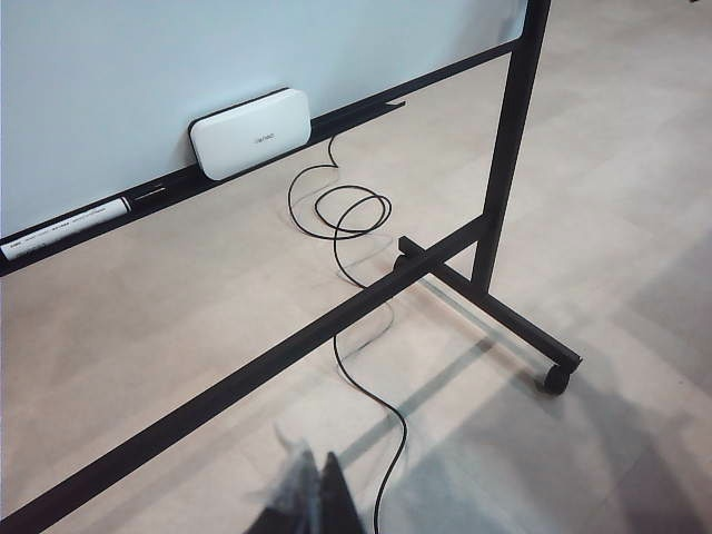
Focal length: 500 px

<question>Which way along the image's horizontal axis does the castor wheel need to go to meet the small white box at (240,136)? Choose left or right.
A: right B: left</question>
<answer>B</answer>
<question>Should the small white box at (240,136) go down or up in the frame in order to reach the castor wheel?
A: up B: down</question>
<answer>B</answer>
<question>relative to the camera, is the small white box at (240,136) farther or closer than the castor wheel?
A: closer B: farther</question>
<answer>A</answer>
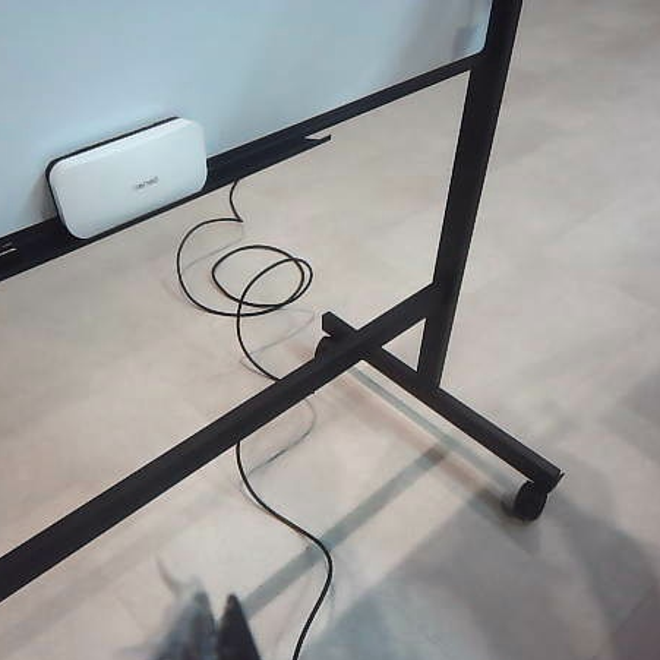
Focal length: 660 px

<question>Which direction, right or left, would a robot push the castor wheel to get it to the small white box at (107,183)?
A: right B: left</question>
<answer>B</answer>
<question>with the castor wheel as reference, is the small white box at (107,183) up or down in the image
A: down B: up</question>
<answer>B</answer>
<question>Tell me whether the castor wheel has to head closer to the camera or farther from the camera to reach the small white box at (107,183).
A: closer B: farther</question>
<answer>A</answer>
